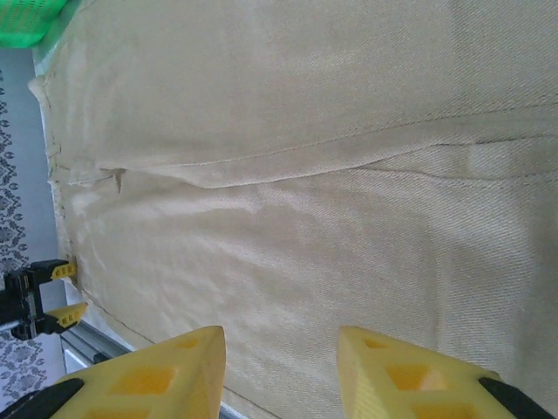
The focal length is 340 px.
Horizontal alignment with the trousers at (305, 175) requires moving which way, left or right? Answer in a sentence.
Relative to the end effector, the trousers at (305, 175) falls on the right.
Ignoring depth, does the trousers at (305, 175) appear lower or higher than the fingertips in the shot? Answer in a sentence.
The trousers at (305, 175) is higher in the shot.
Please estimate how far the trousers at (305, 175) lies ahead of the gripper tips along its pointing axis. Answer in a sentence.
Along where the gripper points, the separation between its tips and the trousers at (305, 175) is 15.2 cm.
